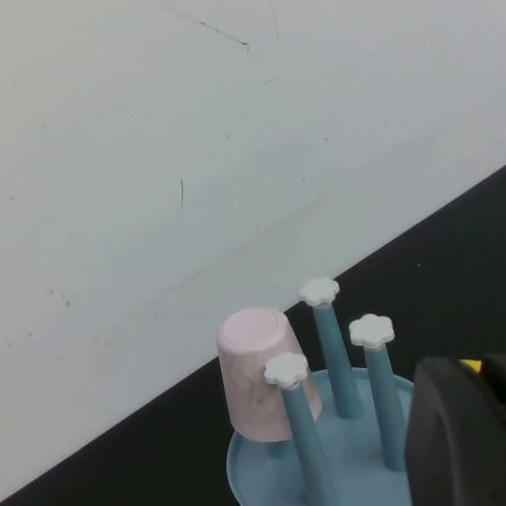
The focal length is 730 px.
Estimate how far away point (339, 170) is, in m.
0.803
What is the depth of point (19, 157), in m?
0.605
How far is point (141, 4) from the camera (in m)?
0.624
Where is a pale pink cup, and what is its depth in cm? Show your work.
Position in the image: (256, 333)
Opposite edges: (259, 308), (259, 441)
Size in the image = 441 - 308 = 133 px
Physical size ≈ 10.4 cm
Depth = focal length · physical size / size in the image = 730 · 10.4 / 133 = 57.1 cm
